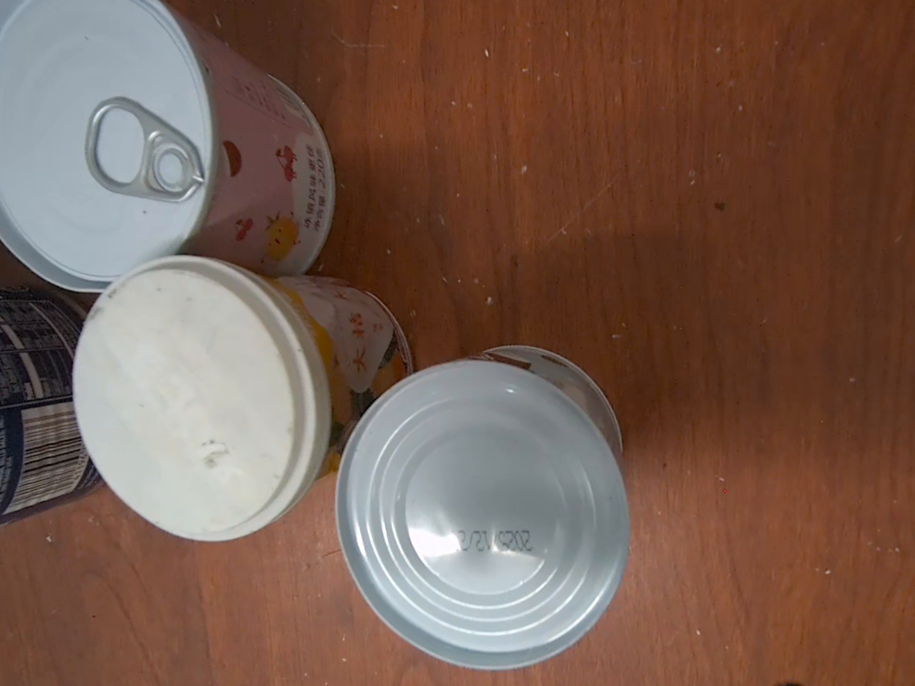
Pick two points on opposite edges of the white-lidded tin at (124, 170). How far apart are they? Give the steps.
Real size ≈ 7.5 cm
Opposite edges: (49, 279), (215, 39)
Size in the image = sqrt((215 - 49)^2 + (279 - 39)^2) = 292 px
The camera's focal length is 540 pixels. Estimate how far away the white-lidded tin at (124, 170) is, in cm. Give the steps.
Distance from the camera = focal length * real size / size in the image = 540 * 7.5 / 292 = 13.9 cm
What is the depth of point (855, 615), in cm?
18.3
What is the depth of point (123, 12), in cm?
13.0
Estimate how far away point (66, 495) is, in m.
0.21
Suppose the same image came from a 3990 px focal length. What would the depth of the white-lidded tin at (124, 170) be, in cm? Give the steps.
Distance from the camera = focal length * real size / size in the image = 3990 * 7.5 / 292 = 102.5 cm
